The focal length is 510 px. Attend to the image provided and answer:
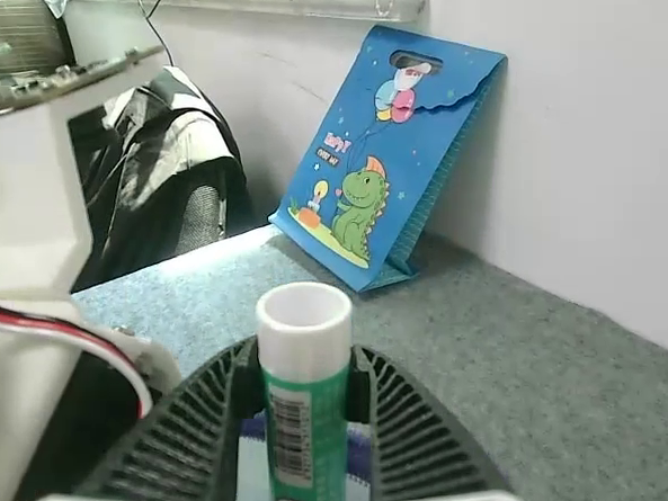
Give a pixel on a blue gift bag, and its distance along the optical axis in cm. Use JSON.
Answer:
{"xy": [399, 155], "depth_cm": 50.1}

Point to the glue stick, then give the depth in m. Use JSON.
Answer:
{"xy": [301, 410], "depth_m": 0.115}

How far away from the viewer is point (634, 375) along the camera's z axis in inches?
16.08

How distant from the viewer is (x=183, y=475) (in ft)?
0.264

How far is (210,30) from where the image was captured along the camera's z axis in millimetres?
850

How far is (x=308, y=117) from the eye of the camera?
719 millimetres

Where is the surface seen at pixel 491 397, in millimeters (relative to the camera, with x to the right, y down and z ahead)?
(123, 115, 396)

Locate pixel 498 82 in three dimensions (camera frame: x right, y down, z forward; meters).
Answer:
(0.151, -0.154, 0.470)

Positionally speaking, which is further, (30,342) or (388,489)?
(30,342)

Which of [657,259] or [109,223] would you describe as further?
[109,223]

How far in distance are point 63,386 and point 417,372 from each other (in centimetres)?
33.8

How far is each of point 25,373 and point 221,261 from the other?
1.551 ft

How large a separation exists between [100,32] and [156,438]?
141.9 centimetres

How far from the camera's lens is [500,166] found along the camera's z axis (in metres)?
0.499

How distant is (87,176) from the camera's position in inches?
30.87

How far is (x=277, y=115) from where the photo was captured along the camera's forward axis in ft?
2.559

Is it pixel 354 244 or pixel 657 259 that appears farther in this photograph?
pixel 354 244

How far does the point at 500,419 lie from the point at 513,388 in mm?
34

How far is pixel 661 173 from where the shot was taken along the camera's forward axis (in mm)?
387
